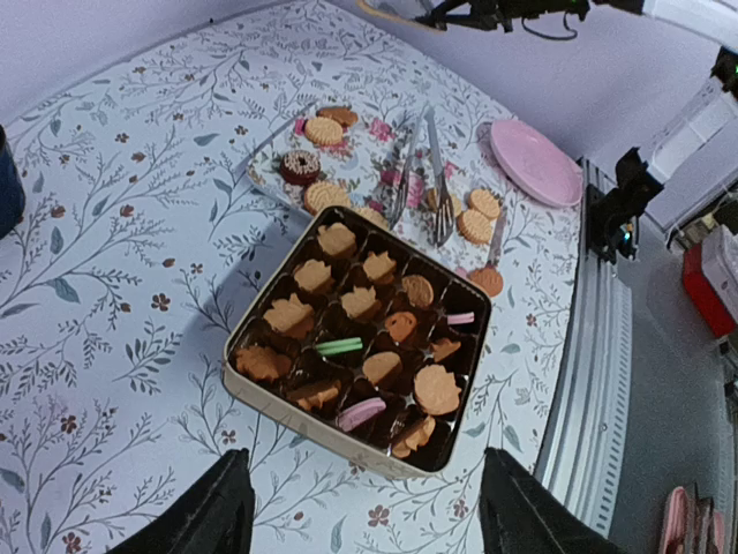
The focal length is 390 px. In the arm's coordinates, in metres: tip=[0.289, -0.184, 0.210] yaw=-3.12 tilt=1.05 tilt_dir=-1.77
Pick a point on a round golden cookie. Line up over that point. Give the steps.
Round golden cookie: at (324, 132)
Going straight down, the gripper lands at: (269, 482)
Error right in the image ≈ 0.018 m
Error up in the image ≈ 0.384 m
Image right, in the arm's axes = (cos(yaw), sin(yaw)) = (cos(-3.12), sin(-3.12)) = (-1.000, -0.022)
Image up, in the arm's axes = (-sin(yaw), cos(yaw)) = (0.022, -1.000)
Move = error right × image right + error up × image up = 0.018 × (-1.000, -0.022) + 0.384 × (0.022, -1.000) = (-0.010, -0.384) m
Target = tip + move = (0.289, -0.184) + (-0.010, -0.384) = (0.279, -0.568) m
Distance to move = √((-0.010)² + (-0.384)²) = 0.384 m
Already lined up (within 0.02 m)? 0.384 ≥ 0.02, so no
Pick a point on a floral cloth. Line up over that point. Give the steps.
Floral cloth: at (142, 251)
Going straight down, the gripper lands at: (269, 482)
Error right in the image ≈ -0.137 m
Error up in the image ≈ 0.178 m
Image right, in the arm's axes = (cos(yaw), sin(yaw)) = (cos(-3.12), sin(-3.12)) = (-1.000, -0.022)
Image up, in the arm's axes = (-sin(yaw), cos(yaw)) = (0.022, -1.000)
Move = error right × image right + error up × image up = -0.137 × (-1.000, -0.022) + 0.178 × (0.022, -1.000) = (0.141, -0.175) m
Target = tip + move = (0.289, -0.184) + (0.141, -0.175) = (0.430, -0.359) m
Distance to move = √(0.141² + (-0.175)²) = 0.225 m
Already lined up (within 0.02 m)? 0.225 ≥ 0.02, so no
